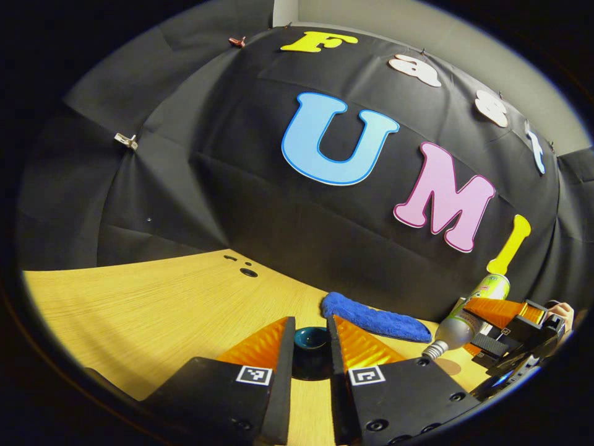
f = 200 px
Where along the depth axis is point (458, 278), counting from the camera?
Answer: 0.491 m.
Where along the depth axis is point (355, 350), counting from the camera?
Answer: 0.076 m.
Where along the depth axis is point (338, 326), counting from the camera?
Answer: 0.107 m.
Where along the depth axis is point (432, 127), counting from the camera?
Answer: 0.496 m.
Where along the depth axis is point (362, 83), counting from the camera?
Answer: 0.527 m.
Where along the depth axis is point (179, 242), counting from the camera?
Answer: 0.612 m.
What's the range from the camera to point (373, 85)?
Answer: 0.522 m.
